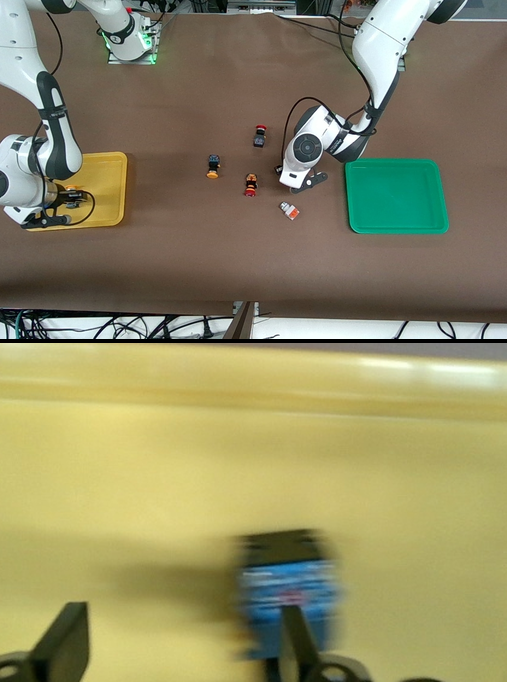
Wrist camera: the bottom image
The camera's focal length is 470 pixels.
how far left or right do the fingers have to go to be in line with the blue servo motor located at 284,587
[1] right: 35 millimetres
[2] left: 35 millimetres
[1] right: 35 millimetres
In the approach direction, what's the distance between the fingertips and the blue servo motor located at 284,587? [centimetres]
0.5 centimetres.
